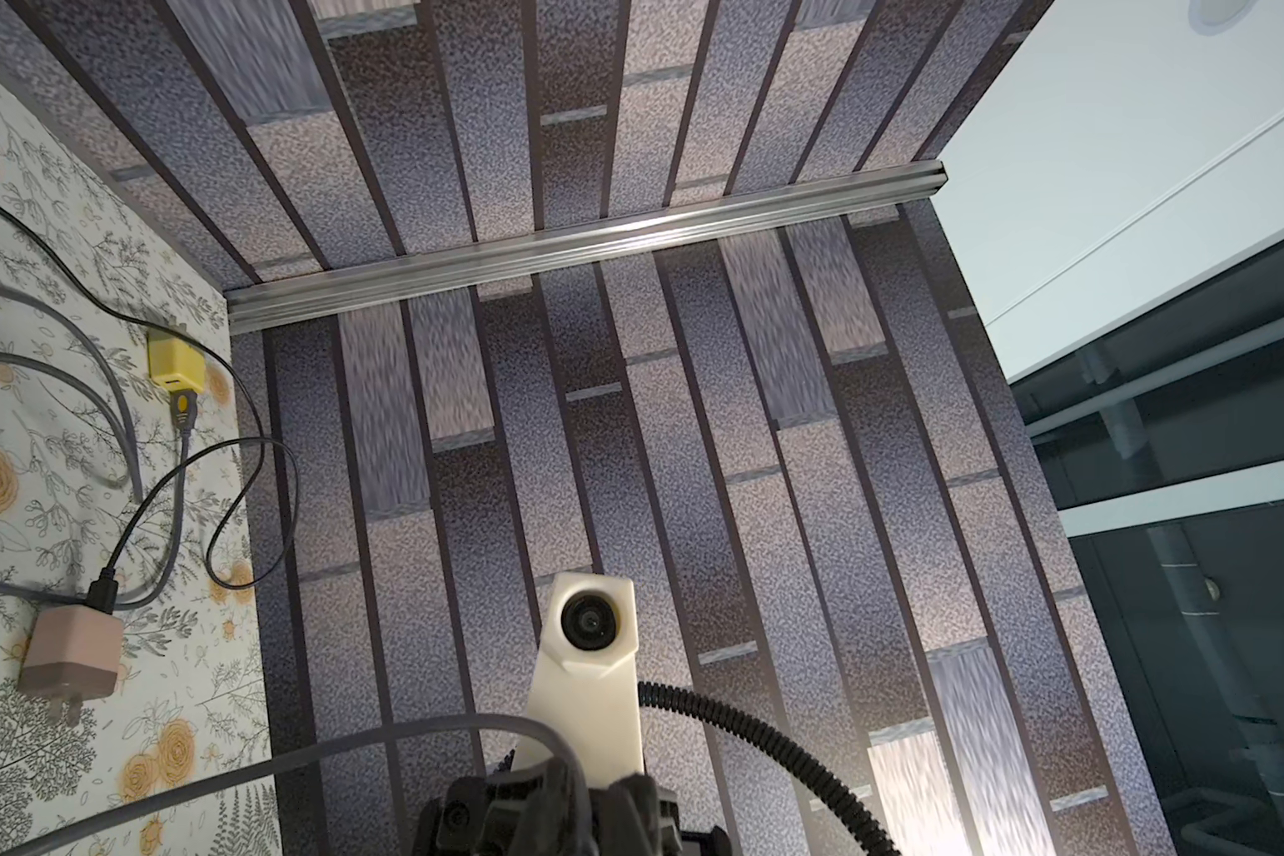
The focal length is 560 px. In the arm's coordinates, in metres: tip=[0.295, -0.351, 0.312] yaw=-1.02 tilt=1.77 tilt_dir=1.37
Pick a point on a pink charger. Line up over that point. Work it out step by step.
Pink charger: pixel (69, 648)
Going straight down, the gripper lands: left of the picture
Offset right in the picture ≈ -0.130 m, ignoring height (the point only appears right of the landing spot because of the viewpoint)
Offset up in the picture ≈ 0.217 m
Picture right, in the arm's axes = (cos(yaw), sin(yaw)) = (cos(-1.02), sin(-1.02)) = (0.523, -0.852)
Picture up, in the arm's axes = (-sin(yaw), cos(yaw)) = (0.852, 0.523)
Move = offset right × picture right + offset up × picture up = -0.130 × (0.523, -0.852) + 0.217 × (0.852, 0.523) = (0.117, 0.224) m
Target = tip + move = (0.295, -0.351) + (0.117, 0.224) = (0.412, -0.127) m
Distance to move = √(0.117² + 0.224²) = 0.253 m
Lined up before moving (within 0.02 m)? 0.253 ≥ 0.02, so no
